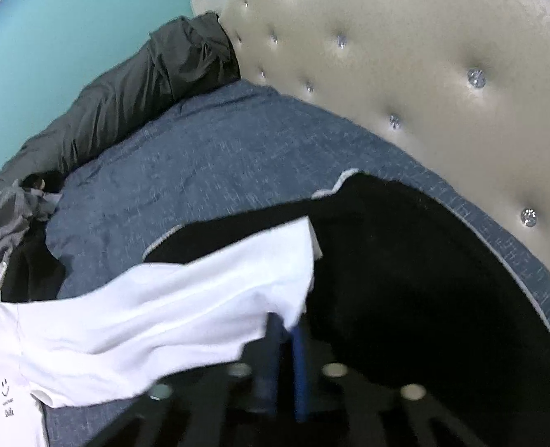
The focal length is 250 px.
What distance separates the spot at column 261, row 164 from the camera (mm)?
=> Maybe 350 mm.
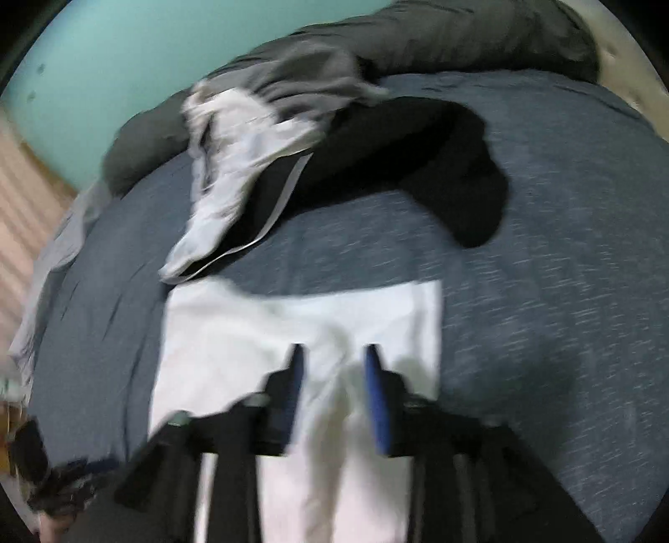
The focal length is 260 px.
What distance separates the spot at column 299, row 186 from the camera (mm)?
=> Maybe 288 mm.
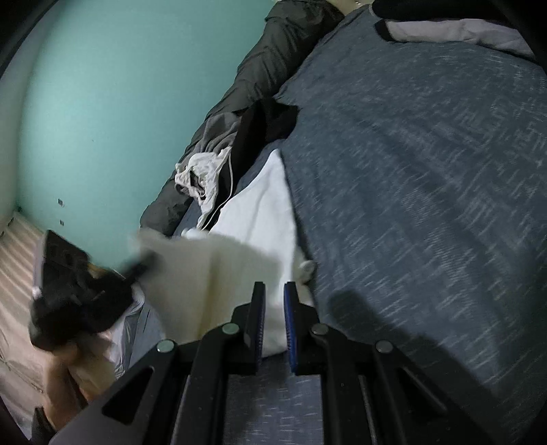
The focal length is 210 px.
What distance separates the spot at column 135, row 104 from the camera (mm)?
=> Maybe 881 mm.
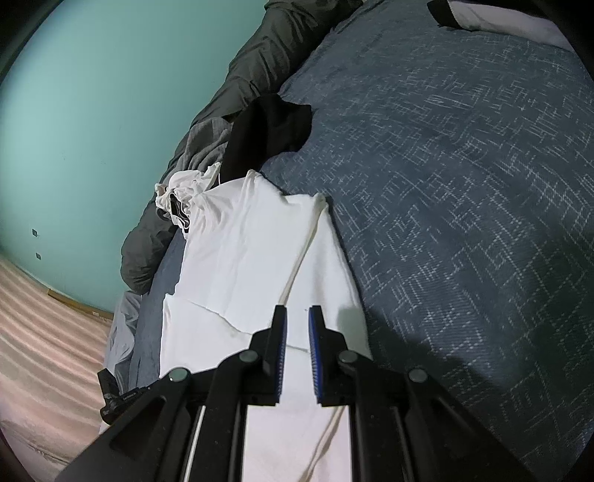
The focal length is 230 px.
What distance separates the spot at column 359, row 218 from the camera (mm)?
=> Maybe 170 mm.
